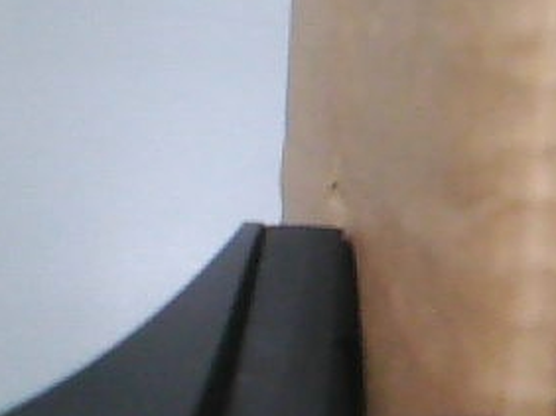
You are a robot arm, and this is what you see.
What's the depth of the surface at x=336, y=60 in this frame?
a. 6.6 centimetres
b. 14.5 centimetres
b. 14.5 centimetres
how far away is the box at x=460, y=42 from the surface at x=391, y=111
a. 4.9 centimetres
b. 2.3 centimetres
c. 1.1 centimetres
b. 2.3 centimetres
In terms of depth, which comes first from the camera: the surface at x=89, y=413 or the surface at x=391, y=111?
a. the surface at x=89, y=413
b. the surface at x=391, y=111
a. the surface at x=89, y=413
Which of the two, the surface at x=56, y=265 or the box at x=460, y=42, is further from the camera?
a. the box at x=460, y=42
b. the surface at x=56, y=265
b. the surface at x=56, y=265
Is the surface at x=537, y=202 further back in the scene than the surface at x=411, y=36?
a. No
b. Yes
a. No
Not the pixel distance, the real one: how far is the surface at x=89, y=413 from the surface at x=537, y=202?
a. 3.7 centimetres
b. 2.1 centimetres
a. 3.7 centimetres
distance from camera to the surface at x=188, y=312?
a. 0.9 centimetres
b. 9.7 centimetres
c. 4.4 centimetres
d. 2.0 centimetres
b. 9.7 centimetres
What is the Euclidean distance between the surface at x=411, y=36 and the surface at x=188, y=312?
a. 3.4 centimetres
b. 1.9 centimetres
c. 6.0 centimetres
a. 3.4 centimetres
